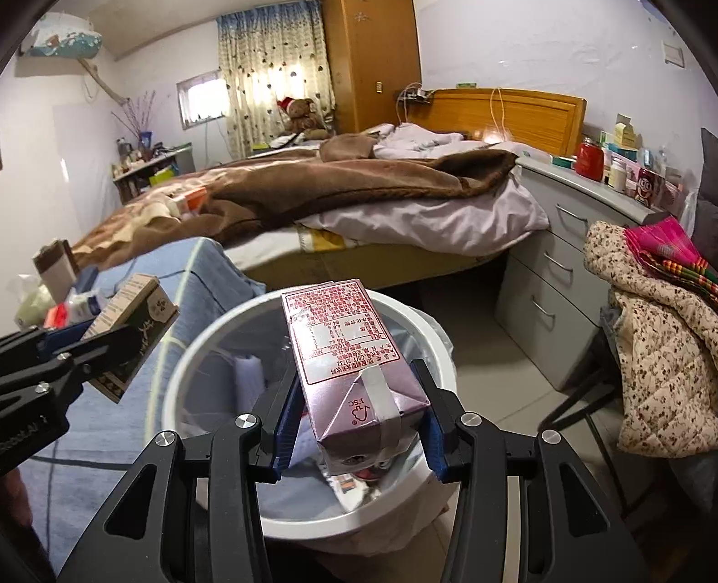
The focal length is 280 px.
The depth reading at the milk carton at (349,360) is 0.091 metres.
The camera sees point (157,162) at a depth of 1.832 metres.
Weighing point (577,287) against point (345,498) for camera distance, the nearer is point (345,498).
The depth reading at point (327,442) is 0.073 metres.
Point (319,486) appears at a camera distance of 0.240 metres.
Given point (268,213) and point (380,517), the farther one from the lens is point (268,213).
